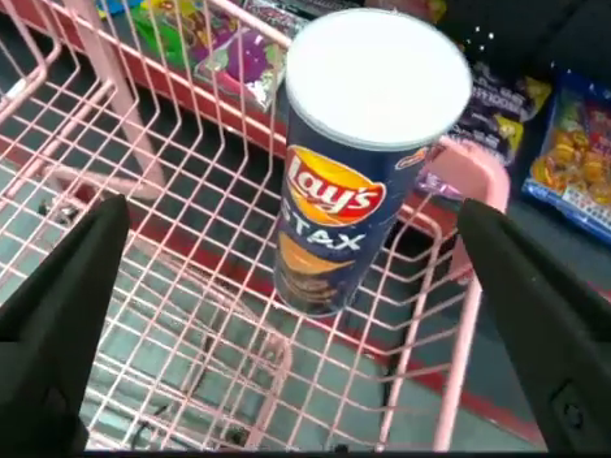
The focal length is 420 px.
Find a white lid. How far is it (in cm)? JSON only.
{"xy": [378, 81], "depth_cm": 16.2}
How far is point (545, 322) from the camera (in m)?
0.089
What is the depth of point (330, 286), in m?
0.273
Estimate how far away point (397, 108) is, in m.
0.157
